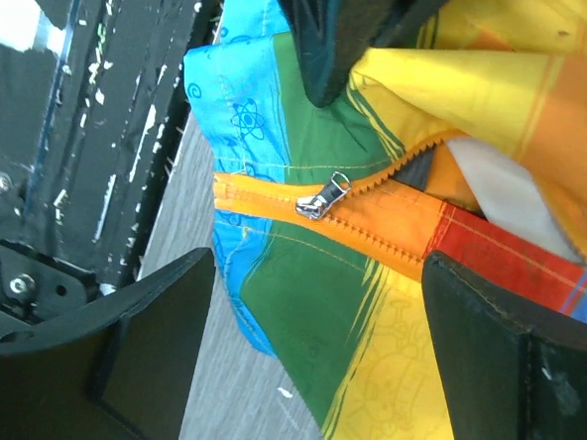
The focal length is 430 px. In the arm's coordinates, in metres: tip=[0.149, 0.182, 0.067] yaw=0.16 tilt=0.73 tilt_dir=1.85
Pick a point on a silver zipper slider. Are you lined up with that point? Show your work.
Silver zipper slider: pixel (314, 204)
Spot straight below the gripper: (324, 237)
Gap right in the picture ~ -0.004 m
Gap up in the picture ~ 0.014 m
Picture right, in the arm's axes = (cos(yaw), sin(yaw)) = (cos(0.16), sin(0.16)) = (0.987, 0.159)
Picture up, in the arm's axes = (-sin(yaw), cos(yaw)) = (-0.159, 0.987)
Move = gap right * picture right + gap up * picture up = -0.004 * (0.987, 0.159) + 0.014 * (-0.159, 0.987) = (-0.006, 0.013) m
Target = tip + move = (0.149, 0.182) + (-0.006, 0.013) = (0.143, 0.195) m
Distance to move = sqrt((-0.006)**2 + 0.013**2) = 0.014 m
Lined up (within 0.02 m)? 0.014 < 0.02, so yes
